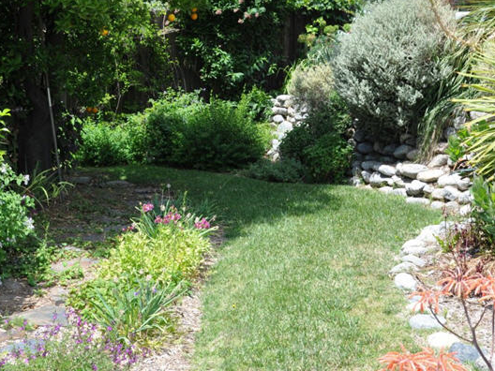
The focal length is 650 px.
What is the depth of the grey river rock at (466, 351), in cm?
376.6
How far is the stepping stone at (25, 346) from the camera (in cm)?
381.6
